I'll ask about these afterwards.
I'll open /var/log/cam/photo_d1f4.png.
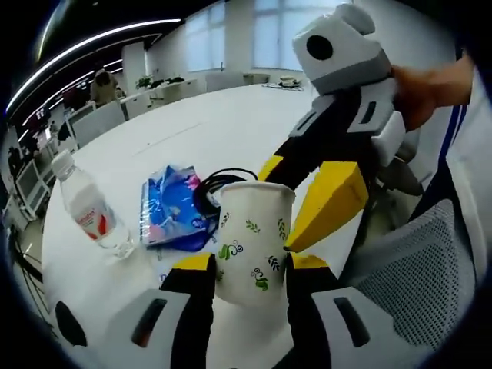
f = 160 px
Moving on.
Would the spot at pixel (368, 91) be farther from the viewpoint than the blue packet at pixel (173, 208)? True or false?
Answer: False
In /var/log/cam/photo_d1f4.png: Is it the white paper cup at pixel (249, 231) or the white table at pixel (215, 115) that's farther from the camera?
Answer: The white table, by depth.
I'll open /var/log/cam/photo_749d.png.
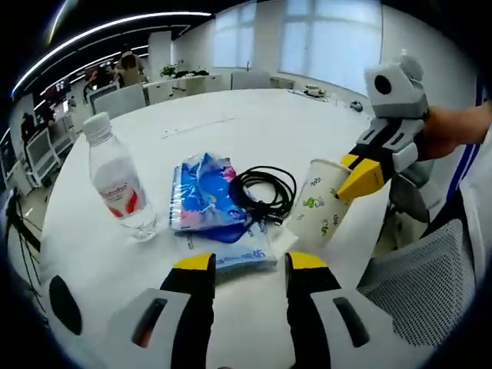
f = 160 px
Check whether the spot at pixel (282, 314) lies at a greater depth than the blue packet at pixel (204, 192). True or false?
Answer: False
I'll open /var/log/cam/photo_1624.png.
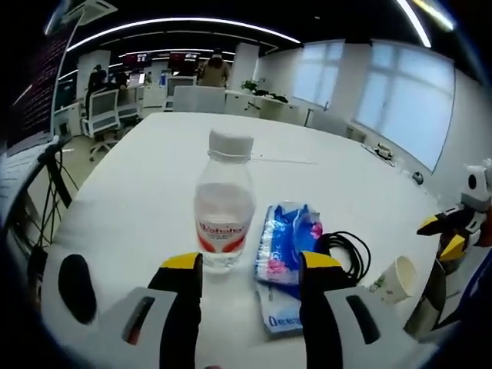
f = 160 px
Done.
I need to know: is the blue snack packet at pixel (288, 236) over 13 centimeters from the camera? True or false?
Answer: True
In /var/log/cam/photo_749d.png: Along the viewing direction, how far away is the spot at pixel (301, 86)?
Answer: Approximately 220.4 centimeters.
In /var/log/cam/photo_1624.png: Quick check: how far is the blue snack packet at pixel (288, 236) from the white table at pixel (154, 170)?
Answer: Estimated: 32.7 centimeters.
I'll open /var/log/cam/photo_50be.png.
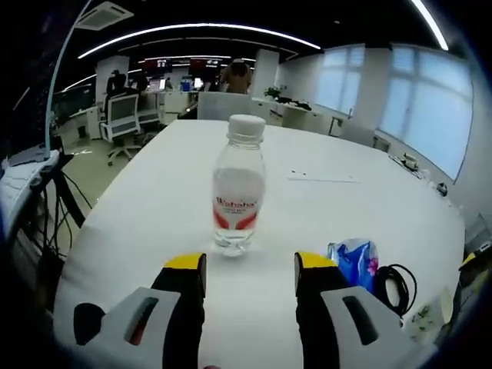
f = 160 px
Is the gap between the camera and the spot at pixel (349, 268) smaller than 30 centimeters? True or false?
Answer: True
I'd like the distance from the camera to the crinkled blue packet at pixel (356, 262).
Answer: I'd say 16.9 centimeters.
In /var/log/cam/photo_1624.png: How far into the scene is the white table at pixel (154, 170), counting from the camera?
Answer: That's 33.8 centimeters.
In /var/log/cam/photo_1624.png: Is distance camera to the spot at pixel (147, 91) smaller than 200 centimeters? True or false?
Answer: False
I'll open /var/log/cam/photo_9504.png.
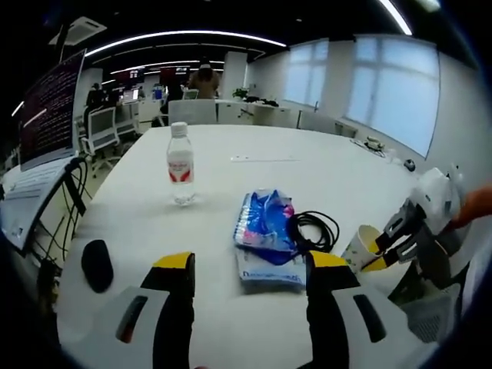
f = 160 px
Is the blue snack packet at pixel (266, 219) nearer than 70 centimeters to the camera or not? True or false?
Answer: True
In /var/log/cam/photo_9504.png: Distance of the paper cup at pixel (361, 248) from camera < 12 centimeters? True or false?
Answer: False
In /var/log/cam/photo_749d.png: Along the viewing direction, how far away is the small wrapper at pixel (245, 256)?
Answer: 17.7 centimeters or so.
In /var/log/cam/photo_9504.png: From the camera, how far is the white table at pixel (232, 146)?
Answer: Maybe 69.4 centimeters.
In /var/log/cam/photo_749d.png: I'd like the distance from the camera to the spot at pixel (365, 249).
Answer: Close to 19.8 centimeters.
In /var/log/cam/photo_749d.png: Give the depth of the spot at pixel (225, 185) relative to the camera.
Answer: Close to 26.7 centimeters.
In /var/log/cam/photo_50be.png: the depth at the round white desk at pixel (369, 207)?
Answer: Roughly 35.0 centimeters from the viewpoint.
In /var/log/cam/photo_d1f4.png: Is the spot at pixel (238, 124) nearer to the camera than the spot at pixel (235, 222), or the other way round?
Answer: The spot at pixel (235, 222), it seems.
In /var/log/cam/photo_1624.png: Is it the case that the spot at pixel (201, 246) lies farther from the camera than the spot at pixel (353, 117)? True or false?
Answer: False
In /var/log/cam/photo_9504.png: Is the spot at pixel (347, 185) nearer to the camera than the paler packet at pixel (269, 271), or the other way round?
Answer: It looks like the paler packet at pixel (269, 271) is nearer.
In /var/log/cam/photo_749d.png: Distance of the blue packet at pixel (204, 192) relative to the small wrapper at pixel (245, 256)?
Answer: Approximately 10.6 centimeters.
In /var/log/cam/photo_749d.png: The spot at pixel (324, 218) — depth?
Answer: It's roughly 13.8 centimeters from the lens.
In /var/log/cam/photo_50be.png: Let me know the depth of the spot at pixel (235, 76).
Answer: Looks like 204.1 centimeters.
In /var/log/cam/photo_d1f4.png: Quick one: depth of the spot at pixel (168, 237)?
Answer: Approximately 18.0 centimeters.
